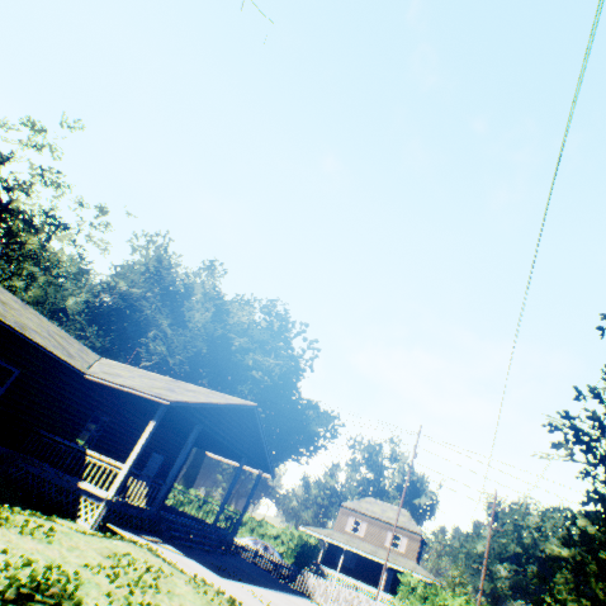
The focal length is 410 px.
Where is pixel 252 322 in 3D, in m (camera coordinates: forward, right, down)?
(66.66, -7.87, 3.53)

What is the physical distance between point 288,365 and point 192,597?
59912mm

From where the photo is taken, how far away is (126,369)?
2149cm

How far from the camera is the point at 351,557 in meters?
45.8

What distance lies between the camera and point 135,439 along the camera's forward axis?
825 inches

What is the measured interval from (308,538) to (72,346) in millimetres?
34243

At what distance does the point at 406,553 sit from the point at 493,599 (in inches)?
1765

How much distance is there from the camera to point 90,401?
18422mm

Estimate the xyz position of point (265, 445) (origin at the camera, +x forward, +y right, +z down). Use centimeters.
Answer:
(2165, -194, 776)

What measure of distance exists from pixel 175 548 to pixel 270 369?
161 ft

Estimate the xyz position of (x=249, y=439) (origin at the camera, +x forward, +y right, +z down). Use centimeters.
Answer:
(2104, -273, 718)

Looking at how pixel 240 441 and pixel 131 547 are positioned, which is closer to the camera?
pixel 131 547

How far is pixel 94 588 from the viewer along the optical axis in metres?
6.93

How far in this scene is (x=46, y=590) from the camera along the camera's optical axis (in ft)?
20.1

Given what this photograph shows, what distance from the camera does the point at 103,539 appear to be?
10.6 m

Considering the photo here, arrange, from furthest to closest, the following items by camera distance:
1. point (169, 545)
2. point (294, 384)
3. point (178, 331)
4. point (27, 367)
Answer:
point (294, 384) → point (178, 331) → point (27, 367) → point (169, 545)

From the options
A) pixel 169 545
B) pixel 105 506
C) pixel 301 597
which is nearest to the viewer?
pixel 105 506

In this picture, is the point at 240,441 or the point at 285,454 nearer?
the point at 240,441

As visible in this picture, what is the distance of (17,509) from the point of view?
9.49 m

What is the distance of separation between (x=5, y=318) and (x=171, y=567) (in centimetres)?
955

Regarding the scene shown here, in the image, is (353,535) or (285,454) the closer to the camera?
(353,535)

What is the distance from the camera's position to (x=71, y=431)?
17826mm

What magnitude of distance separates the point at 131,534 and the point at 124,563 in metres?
5.09
